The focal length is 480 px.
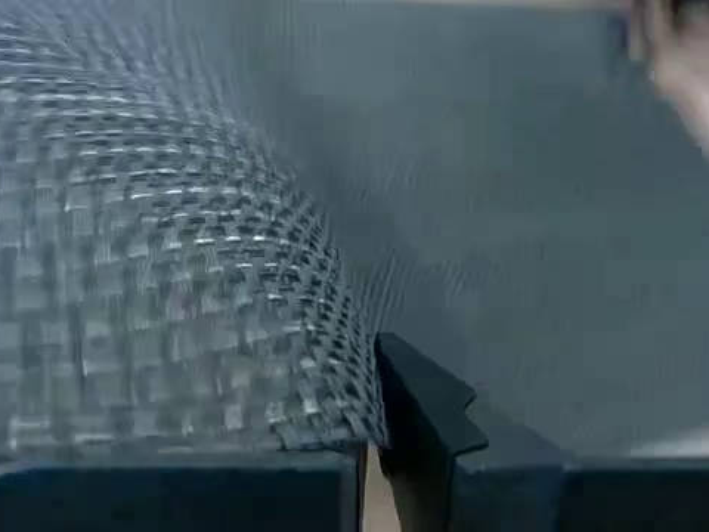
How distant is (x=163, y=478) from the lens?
34mm

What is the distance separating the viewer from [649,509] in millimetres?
37

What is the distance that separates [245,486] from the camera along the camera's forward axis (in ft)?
0.112

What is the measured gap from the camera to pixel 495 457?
0.057m

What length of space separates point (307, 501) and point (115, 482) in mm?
14

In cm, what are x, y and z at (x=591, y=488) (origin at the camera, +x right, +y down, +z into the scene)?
(1.8, 1.7, 3.6)

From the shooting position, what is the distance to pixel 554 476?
38 millimetres

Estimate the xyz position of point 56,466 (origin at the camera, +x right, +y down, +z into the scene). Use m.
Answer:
(-0.022, 0.015, 0.033)

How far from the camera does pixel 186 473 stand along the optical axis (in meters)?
0.034

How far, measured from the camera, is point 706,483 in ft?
0.120

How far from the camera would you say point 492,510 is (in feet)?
0.160

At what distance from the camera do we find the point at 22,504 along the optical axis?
3.4 centimetres

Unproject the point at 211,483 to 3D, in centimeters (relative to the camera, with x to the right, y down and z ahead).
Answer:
(-1.0, 1.6, 3.4)
